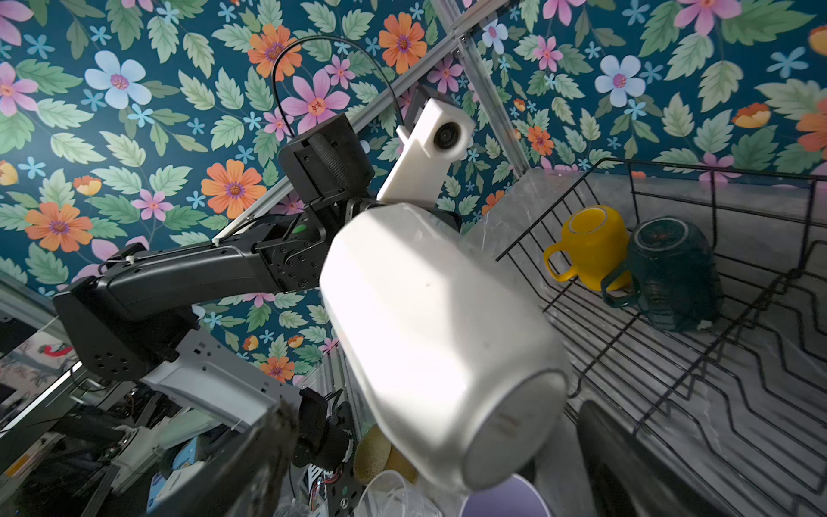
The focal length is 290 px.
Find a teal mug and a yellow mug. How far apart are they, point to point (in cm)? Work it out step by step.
Teal mug: at (671, 277), depth ≈ 30.0 cm
Yellow mug: at (586, 246), depth ≈ 39.2 cm
Gap in the image plane ≈ 5.0 cm
Depth gap = 39.2 - 30.0 = 9.2 cm
Straight-line distance = √(gap in the image plane² + depth gap²) = √(5.0² + 9.2²) = 10.5 cm
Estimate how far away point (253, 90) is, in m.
0.613
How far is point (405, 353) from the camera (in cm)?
9.5
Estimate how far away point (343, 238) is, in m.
0.149
